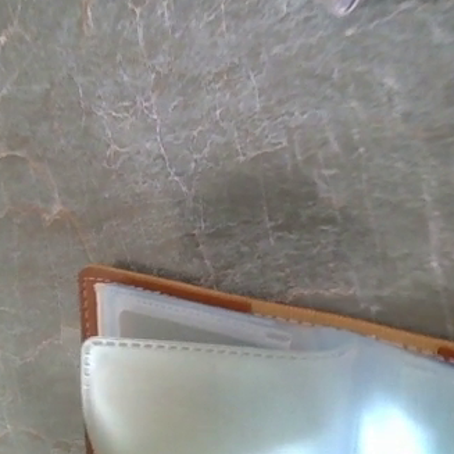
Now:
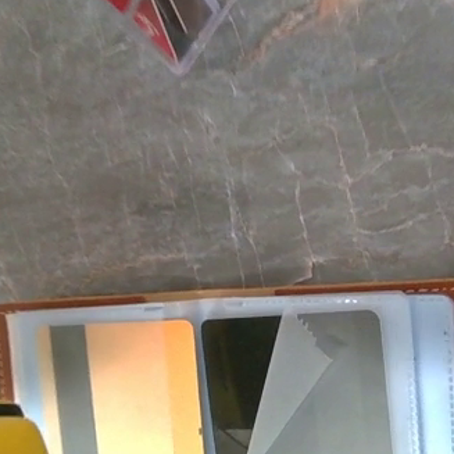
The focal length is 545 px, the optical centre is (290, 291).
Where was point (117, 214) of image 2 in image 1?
[255, 229]
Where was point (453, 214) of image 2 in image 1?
out of view
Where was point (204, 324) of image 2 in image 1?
moved
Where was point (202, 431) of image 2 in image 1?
out of view
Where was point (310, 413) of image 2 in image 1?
out of view
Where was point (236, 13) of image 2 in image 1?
out of view
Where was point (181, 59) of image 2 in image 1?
out of view
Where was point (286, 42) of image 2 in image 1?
out of view
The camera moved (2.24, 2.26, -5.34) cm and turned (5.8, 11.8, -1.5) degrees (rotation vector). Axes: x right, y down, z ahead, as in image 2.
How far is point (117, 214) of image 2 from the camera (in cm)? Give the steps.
Same point in image 1: (255, 229)
Lens distortion: small
With the camera's turn undone = (255, 229) rotated by (-5.8, -11.8, 1.5) degrees = (141, 281)
Parallax in y = 281 - 214 = 67 px
Pixels from centre = 281 - 291 = -10 px
Depth = (focal length * move down - pixels from centre * move ahead) / parallax = (545 * 2.26 - (-10) * (-5.34)) / 67 = (1231.7 - 53.4) / 67 = 1178.3 / 67 = 17.6 cm
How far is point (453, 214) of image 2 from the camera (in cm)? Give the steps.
Same point in image 1: out of view, so can't triangulate
Depth by eye ~ 13.8 cm
